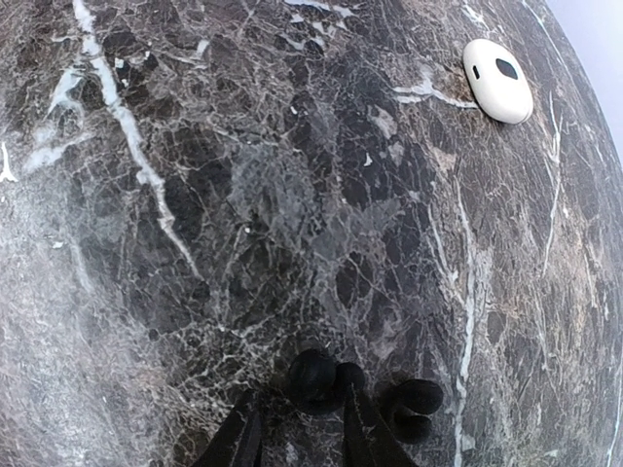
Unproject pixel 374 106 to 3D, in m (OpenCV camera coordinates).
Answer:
(0.032, -0.056, 0.137)

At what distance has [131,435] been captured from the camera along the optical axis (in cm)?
8.4

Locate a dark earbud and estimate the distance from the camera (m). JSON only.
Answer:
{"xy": [316, 377], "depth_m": 0.100}

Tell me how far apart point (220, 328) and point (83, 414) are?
5.6 cm

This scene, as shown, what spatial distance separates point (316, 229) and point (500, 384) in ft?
0.411

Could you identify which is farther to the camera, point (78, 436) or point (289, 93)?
point (289, 93)

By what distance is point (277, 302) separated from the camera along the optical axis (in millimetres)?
108

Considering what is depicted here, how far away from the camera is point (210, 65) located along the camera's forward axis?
0.375ft

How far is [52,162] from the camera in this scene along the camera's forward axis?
3.51 inches

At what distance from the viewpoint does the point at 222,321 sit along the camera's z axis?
0.332ft

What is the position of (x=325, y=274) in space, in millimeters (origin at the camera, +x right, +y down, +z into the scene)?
(8, 14, 115)

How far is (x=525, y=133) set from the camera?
0.590 feet

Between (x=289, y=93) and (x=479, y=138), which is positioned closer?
(x=289, y=93)

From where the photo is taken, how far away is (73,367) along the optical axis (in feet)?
0.268

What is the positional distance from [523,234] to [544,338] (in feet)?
0.211

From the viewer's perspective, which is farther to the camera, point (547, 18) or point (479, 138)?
point (547, 18)

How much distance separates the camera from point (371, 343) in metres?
0.117

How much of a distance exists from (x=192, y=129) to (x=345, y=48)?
0.083m
